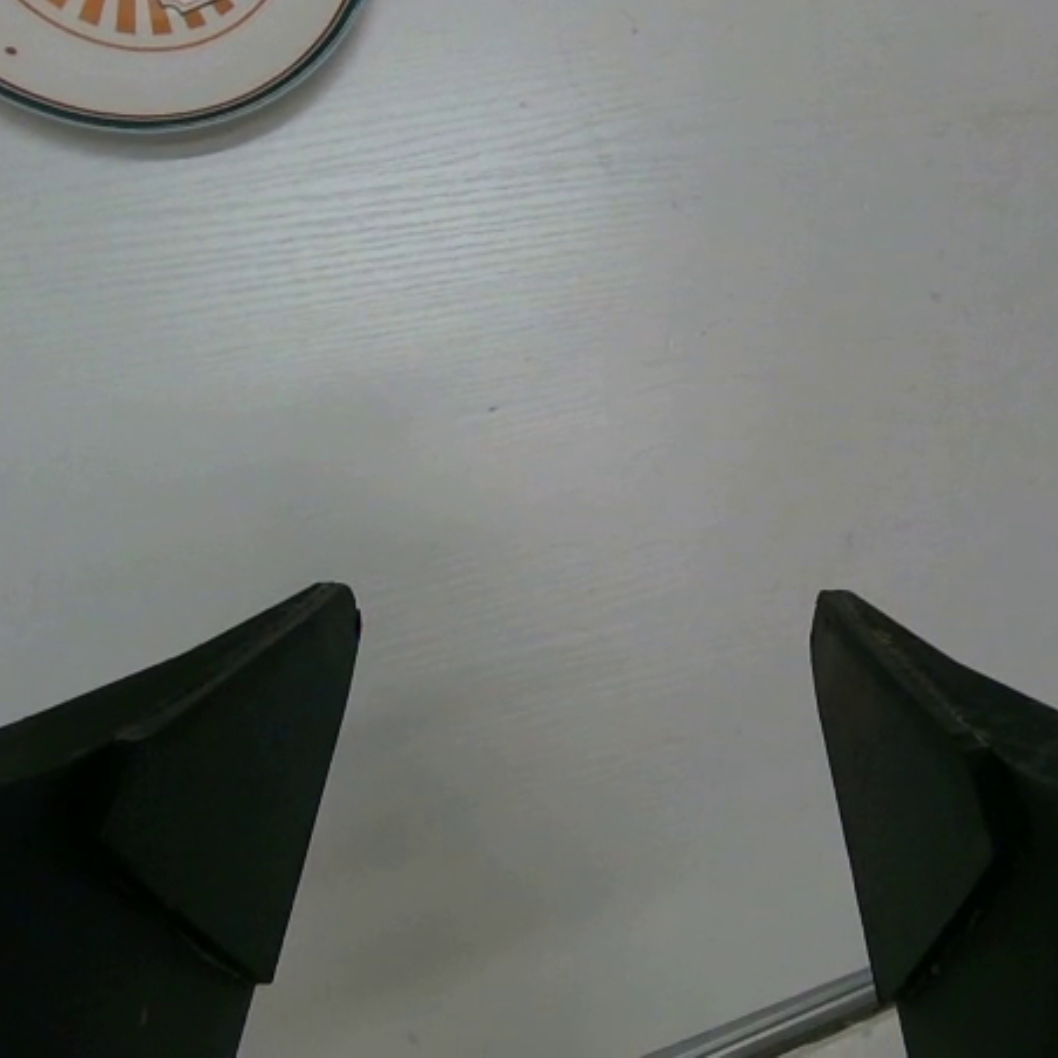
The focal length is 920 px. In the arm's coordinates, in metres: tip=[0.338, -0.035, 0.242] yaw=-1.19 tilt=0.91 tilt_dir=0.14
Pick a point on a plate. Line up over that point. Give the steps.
Plate: at (97, 29)
Where the gripper would land: (439, 539)
Error right in the picture: about -0.122 m
Error up in the picture: about 0.185 m
Picture right, in the arm's axes = (cos(yaw), sin(yaw)) = (cos(-1.19), sin(-1.19)) = (0.372, -0.928)
Picture up, in the arm's axes = (-sin(yaw), cos(yaw)) = (0.928, 0.372)
Move = error right * picture right + error up * picture up = -0.122 * (0.372, -0.928) + 0.185 * (0.928, 0.372) = (0.126, 0.182) m
Goal = tip + move = (0.338, -0.035) + (0.126, 0.182) = (0.464, 0.147) m
Length of the move = sqrt(0.126^2 + 0.182^2) = 0.221 m
Lined up to begin with (within 0.02 m)? 0.221 >= 0.02, so no
